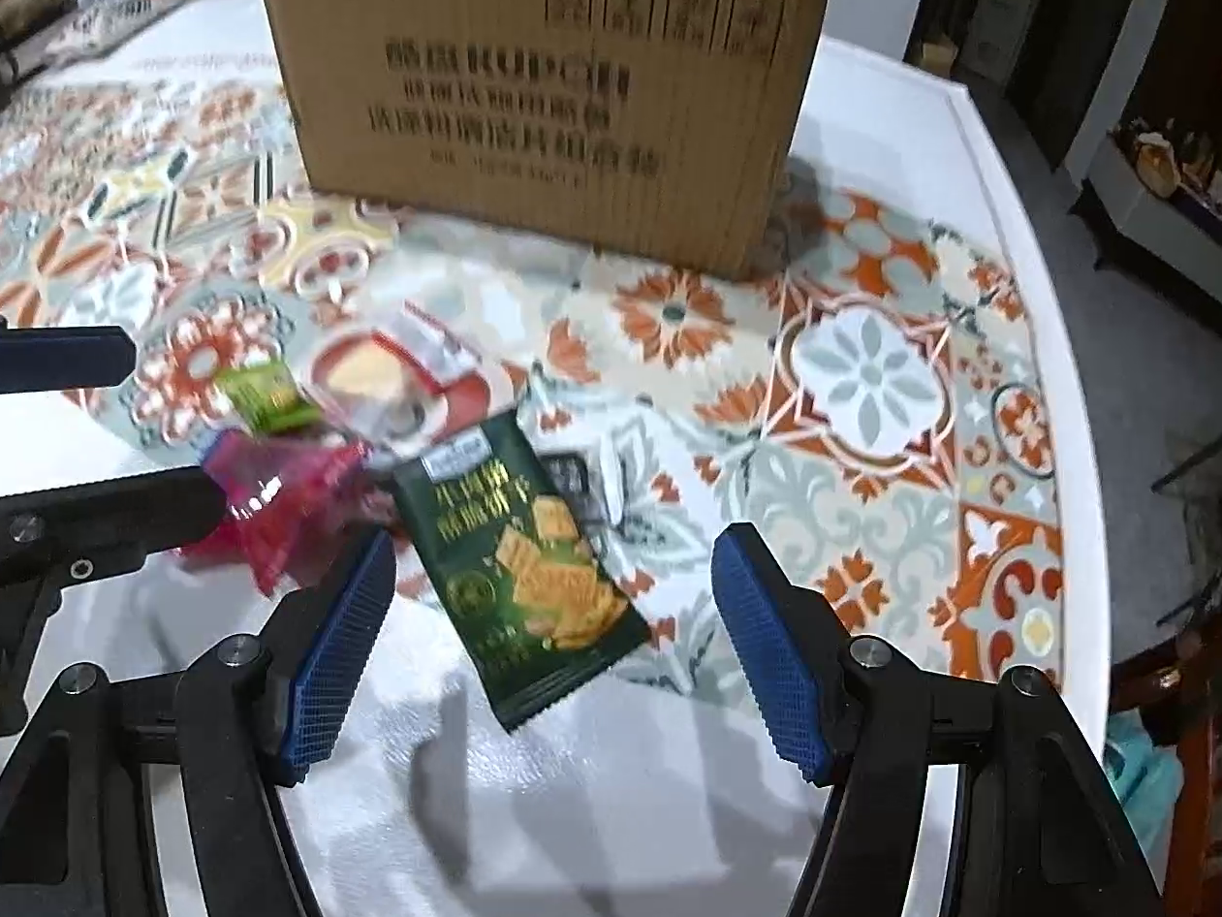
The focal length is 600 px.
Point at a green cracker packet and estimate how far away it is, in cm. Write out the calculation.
Location: (542, 618)
Opposite edges: (444, 606), (576, 524)
Apparent size = sqrt((576 - 444)^2 + (606 - 524)^2) = 155 px
True size ≈ 4.5 cm
Depth = focal length * true size / apparent size = 600 * 4.5 / 155 = 17.4 cm
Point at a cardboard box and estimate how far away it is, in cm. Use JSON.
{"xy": [584, 58], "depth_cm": 19.6}
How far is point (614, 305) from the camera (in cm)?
25.4
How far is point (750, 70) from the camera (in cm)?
17.9
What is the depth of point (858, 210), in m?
0.30
